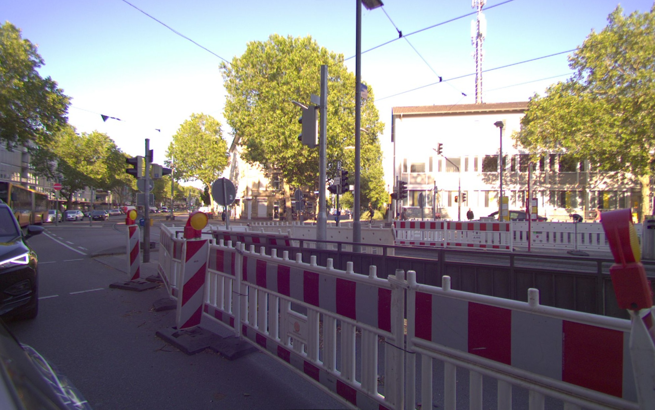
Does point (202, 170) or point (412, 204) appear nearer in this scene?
point (412, 204)

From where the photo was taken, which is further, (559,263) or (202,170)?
(202,170)

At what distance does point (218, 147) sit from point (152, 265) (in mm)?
51822

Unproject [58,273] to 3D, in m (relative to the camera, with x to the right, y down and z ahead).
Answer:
(-6.19, 1.59, 7.98)

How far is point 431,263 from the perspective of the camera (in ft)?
31.9

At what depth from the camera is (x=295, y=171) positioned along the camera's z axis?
38.5 meters

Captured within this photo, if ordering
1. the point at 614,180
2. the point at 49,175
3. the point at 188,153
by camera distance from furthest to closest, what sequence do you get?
the point at 49,175
the point at 188,153
the point at 614,180

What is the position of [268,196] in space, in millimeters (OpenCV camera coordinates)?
(-8532, -1152, 53705)

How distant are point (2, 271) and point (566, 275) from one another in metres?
10.2

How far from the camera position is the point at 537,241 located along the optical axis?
1189cm

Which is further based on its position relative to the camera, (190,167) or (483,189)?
(190,167)

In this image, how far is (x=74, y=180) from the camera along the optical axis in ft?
212

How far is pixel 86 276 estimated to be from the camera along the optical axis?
7.61 metres

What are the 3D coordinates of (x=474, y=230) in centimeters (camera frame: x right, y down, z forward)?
(517, 88, 1155)

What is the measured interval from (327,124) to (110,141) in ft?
274

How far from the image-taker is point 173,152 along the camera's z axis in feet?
192

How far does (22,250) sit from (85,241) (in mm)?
14050

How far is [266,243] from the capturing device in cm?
567

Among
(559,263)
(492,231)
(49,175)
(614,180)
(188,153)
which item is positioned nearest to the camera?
(559,263)

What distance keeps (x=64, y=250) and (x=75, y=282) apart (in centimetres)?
684

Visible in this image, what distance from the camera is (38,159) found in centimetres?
5986

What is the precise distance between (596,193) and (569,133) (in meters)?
12.6

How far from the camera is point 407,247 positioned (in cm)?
414
